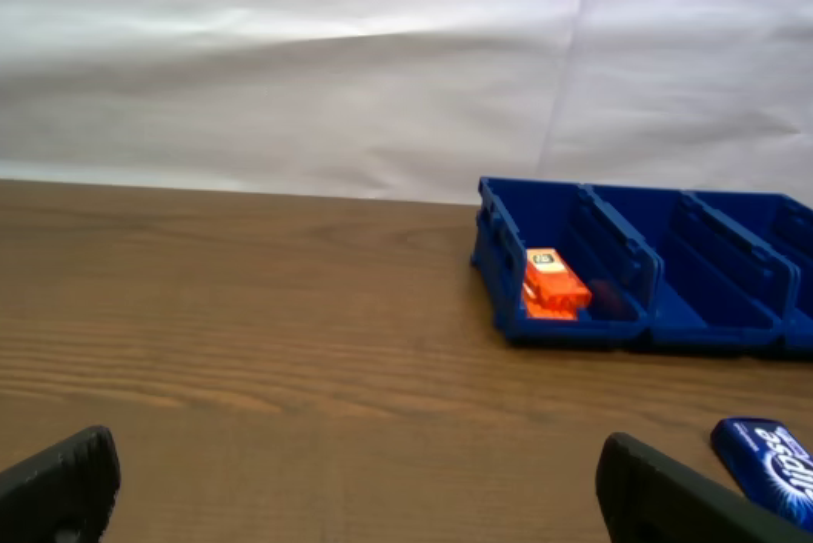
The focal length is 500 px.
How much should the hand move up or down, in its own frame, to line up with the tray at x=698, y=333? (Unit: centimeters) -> 12.7 centimeters down
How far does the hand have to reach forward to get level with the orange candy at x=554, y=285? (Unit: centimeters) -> 28.2 centimeters
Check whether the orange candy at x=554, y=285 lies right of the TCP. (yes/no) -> yes
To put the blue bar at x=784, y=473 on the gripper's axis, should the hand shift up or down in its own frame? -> down
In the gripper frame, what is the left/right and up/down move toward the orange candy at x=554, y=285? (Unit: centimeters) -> 14.2 centimeters to the right; 10.3 centimeters down
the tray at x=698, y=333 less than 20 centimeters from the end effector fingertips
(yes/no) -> no
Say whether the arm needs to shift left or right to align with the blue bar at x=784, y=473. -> right
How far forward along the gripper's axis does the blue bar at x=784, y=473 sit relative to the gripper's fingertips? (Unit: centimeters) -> 13.8 centimeters
